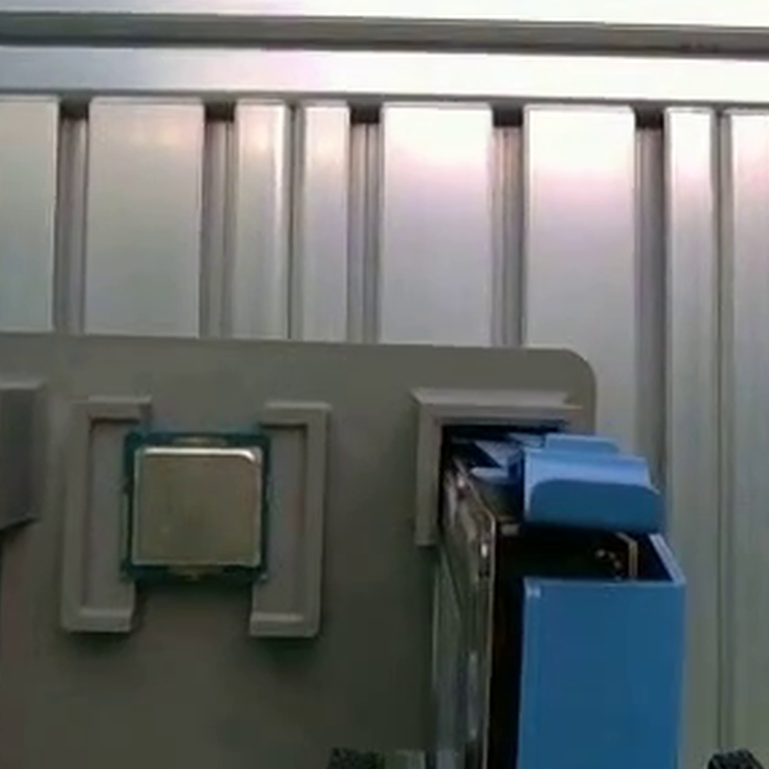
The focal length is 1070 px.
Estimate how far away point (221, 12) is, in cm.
28.9
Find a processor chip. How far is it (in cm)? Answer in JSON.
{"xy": [197, 485], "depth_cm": 26.5}
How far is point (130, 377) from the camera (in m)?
0.28
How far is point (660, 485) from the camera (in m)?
0.29
